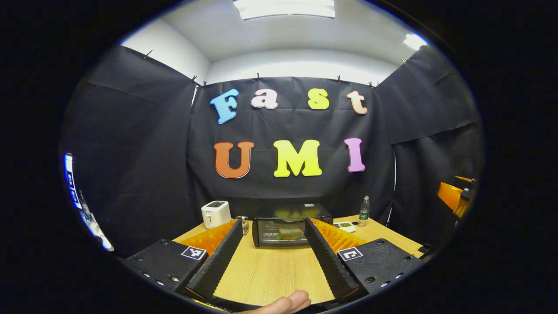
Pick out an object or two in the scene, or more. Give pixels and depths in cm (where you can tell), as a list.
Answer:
- black electric oven [281, 231]: 49.7 cm
- white toaster [216, 213]: 63.2 cm
- small wire rack [243, 223]
- wooden table [270, 279]

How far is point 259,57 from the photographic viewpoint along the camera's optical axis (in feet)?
4.112

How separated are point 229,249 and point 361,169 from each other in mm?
1050

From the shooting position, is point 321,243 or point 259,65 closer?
point 321,243

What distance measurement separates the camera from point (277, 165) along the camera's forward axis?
95.3 centimetres

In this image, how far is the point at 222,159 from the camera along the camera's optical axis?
0.959 m

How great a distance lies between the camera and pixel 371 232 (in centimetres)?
49.6

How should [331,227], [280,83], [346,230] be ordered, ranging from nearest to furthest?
[331,227]
[346,230]
[280,83]

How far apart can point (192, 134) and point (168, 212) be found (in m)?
0.693

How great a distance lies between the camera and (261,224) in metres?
0.494

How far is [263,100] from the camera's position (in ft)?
3.363

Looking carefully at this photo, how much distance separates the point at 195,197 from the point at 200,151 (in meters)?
0.417

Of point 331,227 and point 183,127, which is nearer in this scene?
point 331,227

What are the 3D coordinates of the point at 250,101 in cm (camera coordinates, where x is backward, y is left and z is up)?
(-102.5, 21.7, 53.8)

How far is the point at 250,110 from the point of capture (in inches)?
39.99

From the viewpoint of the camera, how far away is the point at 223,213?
699mm

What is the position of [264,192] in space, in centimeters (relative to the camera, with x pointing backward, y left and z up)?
(-91.6, 8.1, -25.4)

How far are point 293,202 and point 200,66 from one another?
2007 millimetres
